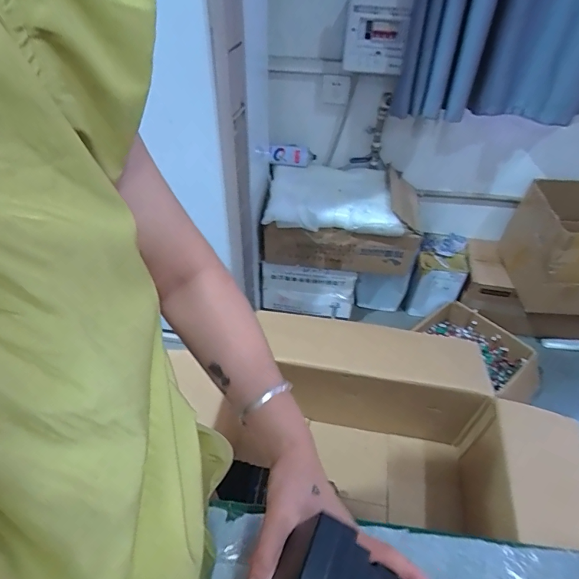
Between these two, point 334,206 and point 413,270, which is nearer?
point 334,206

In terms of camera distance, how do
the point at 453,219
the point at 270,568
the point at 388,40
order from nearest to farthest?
1. the point at 270,568
2. the point at 388,40
3. the point at 453,219

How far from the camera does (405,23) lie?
3.536ft

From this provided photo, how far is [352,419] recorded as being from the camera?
3.400 feet

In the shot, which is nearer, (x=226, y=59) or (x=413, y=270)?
(x=226, y=59)

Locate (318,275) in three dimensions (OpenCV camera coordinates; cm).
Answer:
(10.6, -5.3, 149.6)

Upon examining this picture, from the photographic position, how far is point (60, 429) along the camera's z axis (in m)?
0.156

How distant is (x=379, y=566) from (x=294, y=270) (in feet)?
4.006

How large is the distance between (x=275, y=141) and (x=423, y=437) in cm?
100.5

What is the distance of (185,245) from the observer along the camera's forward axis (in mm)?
343

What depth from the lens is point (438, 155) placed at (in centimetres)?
149.9

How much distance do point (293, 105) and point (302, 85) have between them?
2.60 inches

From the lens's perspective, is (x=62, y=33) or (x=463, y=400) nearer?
(x=62, y=33)

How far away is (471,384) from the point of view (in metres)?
0.841

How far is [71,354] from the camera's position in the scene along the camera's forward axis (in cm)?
16.0

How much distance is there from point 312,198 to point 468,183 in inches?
25.27

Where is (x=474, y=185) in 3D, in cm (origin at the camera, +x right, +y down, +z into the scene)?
(68.9, -38.7, 152.8)

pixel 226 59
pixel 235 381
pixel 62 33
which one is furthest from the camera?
pixel 226 59

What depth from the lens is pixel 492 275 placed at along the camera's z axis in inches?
58.52

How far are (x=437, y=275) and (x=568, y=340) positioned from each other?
56.7 cm

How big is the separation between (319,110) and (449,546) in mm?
1304

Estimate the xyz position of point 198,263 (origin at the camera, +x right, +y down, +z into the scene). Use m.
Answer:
(-0.077, -0.022, 0.350)

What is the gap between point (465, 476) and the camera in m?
0.844
